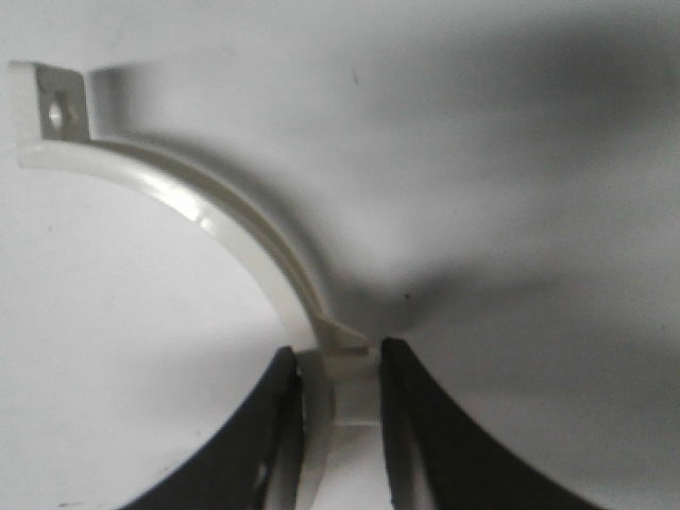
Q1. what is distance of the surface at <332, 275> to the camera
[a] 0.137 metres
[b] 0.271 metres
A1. a

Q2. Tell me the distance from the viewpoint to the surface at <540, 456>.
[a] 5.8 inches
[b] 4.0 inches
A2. a

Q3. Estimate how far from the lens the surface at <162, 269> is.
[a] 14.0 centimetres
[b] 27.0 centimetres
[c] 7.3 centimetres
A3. a

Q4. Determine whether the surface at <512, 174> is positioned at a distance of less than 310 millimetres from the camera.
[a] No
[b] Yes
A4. b

